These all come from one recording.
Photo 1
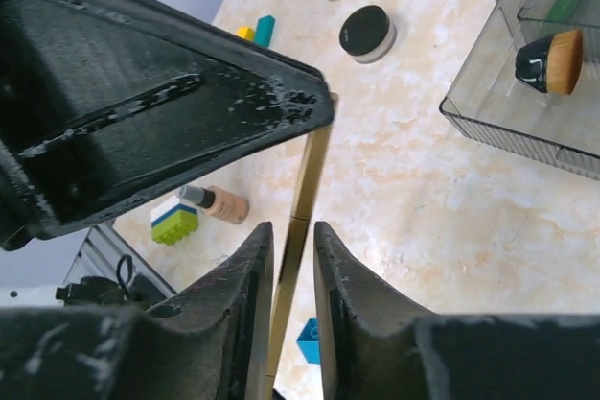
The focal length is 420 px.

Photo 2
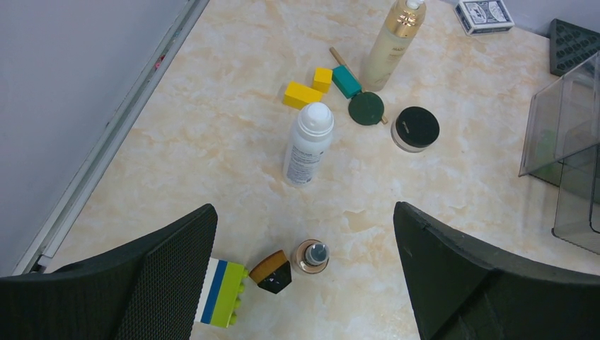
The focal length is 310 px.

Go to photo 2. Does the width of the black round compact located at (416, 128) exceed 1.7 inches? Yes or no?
yes
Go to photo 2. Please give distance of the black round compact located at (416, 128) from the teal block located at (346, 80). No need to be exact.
The black round compact located at (416, 128) and the teal block located at (346, 80) sit about 5 inches from each other.
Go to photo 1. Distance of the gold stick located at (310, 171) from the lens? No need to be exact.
The gold stick located at (310, 171) appears at a camera distance of 5 inches.
